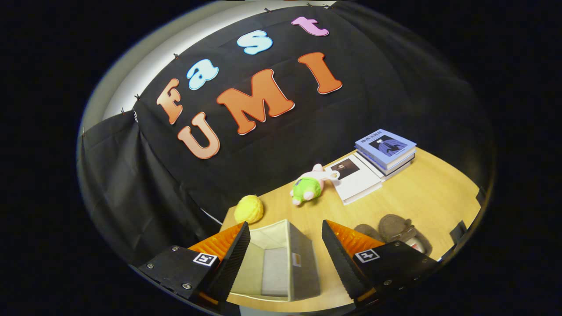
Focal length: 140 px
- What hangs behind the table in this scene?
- A black curtain-like backdrop with colourful letters on it hangs behind the table.
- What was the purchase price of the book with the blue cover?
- The price of the book cannot be determined from the photo.
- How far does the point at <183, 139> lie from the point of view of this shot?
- Depth: 802 mm.
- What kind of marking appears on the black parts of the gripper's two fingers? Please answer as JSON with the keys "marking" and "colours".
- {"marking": "square fiducial-style marker", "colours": ["black", "white"]}
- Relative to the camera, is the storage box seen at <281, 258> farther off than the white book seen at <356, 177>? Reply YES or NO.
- NO
